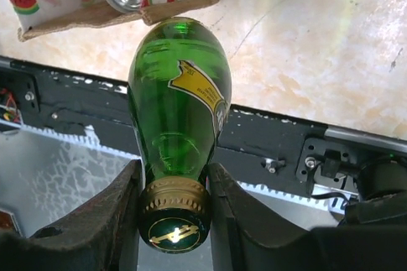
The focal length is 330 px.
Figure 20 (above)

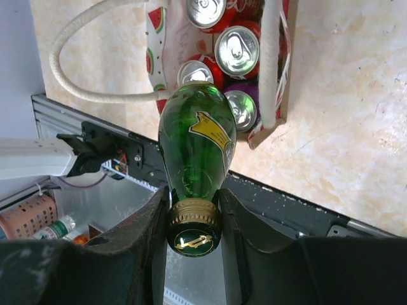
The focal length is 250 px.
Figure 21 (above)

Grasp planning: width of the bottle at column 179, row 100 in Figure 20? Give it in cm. The physical width of the bottle at column 179, row 100 in Figure 20 comes out to 3.9 centimetres.
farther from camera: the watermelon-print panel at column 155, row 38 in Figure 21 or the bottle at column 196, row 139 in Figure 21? For the watermelon-print panel at column 155, row 38 in Figure 21 versus the bottle at column 196, row 139 in Figure 21, the deeper object is the watermelon-print panel.
